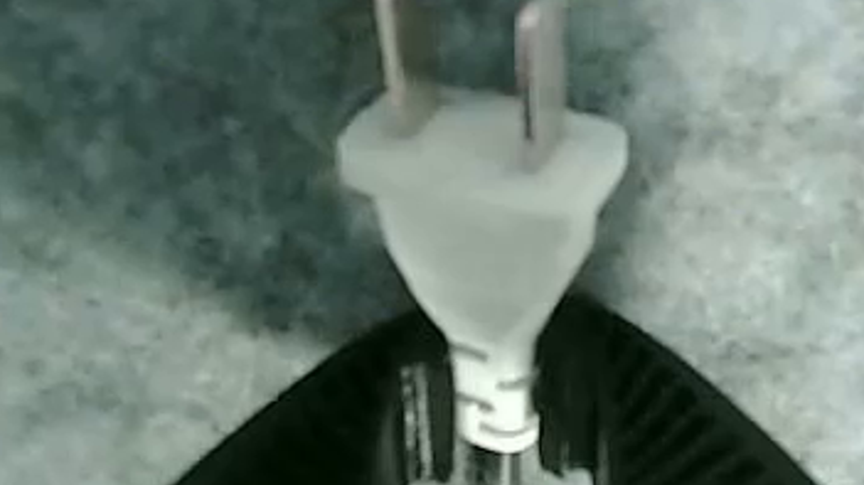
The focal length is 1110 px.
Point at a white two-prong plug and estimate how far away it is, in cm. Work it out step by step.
Pixel: (491, 185)
Endpoints: (342, 177), (591, 238)
Span in pixels = √((591 − 342)² + (238 − 177)²) = 256 px
Physical span ≈ 2.4 cm
Depth = focal length × physical span / span in pixels = 1110 × 2.4 / 256 = 10.4 cm
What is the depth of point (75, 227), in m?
0.109
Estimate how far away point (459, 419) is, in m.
0.112
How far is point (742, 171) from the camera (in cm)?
10.6
